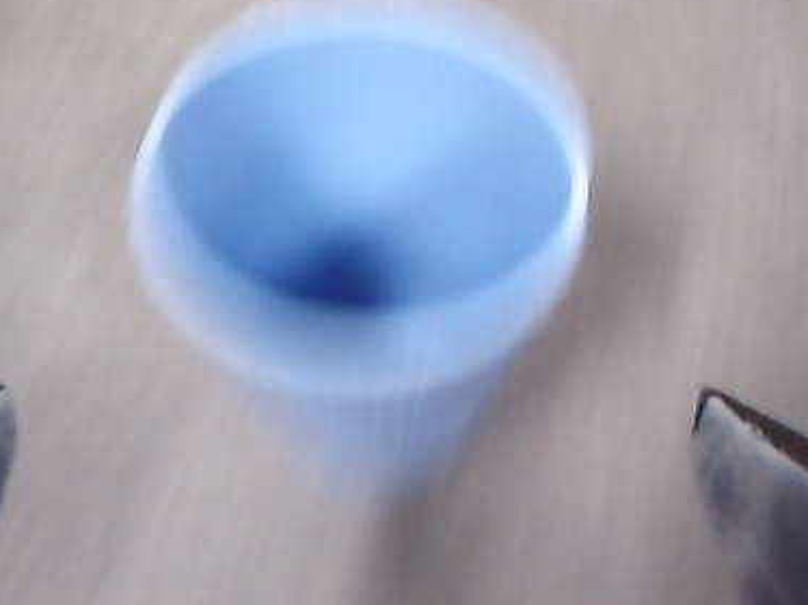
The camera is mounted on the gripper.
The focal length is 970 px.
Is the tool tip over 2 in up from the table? Yes.
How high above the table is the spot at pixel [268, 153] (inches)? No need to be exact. 3 in.
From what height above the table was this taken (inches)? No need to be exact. 10 in.
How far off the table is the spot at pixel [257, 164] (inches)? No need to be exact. 3 in.
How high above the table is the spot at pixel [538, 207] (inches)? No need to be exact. 4 in.
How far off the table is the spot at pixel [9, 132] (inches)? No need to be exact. 0 in.
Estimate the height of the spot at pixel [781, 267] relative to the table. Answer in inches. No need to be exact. 0 in.
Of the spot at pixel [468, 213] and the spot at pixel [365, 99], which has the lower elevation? The spot at pixel [468, 213].
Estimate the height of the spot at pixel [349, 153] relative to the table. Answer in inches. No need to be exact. 3 in.
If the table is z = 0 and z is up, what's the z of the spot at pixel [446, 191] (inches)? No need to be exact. 3 in.
